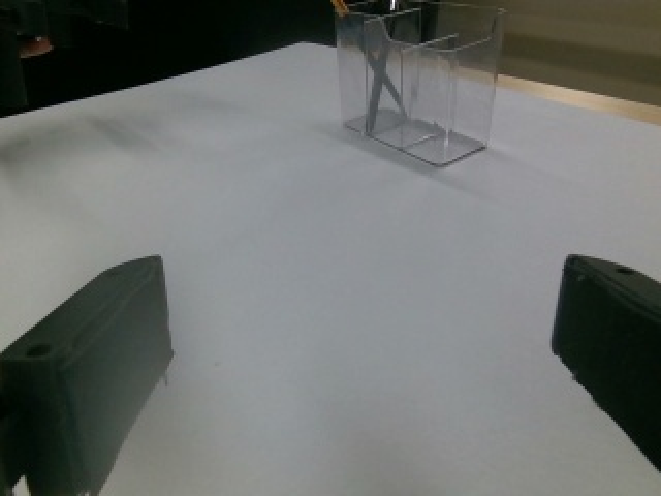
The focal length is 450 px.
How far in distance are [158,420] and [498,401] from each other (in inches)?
5.49

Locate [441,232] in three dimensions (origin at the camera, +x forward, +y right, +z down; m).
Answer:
(0.275, 0.067, -0.009)

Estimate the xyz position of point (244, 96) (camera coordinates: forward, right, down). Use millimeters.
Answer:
(516, -99, -176)

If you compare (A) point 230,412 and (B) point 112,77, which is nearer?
(A) point 230,412

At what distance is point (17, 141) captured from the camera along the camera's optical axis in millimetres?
456

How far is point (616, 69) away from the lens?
4.201 ft

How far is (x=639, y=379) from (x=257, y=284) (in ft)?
0.659

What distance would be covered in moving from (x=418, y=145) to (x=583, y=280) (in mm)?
280

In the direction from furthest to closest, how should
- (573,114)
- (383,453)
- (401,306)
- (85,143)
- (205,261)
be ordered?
(85,143) → (573,114) → (205,261) → (401,306) → (383,453)

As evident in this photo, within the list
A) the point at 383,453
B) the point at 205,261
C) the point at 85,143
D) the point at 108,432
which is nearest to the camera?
the point at 108,432

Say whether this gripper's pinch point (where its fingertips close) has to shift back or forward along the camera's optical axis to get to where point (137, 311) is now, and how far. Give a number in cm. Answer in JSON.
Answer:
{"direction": "back", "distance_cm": 3.6}

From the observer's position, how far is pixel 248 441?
17.5 centimetres

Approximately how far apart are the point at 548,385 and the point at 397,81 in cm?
23.8

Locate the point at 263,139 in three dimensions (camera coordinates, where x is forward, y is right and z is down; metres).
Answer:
(0.411, -0.062, -0.100)

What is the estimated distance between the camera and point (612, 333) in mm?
74

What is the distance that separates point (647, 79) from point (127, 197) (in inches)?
56.59

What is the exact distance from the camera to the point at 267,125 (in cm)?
43.8

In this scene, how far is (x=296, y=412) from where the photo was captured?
0.601 ft

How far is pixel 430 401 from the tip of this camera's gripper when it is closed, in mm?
95

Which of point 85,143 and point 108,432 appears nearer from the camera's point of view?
point 108,432

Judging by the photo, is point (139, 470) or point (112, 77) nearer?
point (139, 470)

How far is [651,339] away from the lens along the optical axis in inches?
2.61

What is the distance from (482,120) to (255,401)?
0.266 metres

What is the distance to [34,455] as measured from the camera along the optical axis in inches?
2.38

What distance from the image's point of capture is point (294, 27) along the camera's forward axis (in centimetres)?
126.2

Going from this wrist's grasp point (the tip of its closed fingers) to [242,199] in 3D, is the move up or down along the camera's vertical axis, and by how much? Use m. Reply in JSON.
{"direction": "up", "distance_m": 0.042}

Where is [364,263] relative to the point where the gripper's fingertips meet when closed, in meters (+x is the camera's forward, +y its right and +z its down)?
(0.144, 0.013, 0.002)
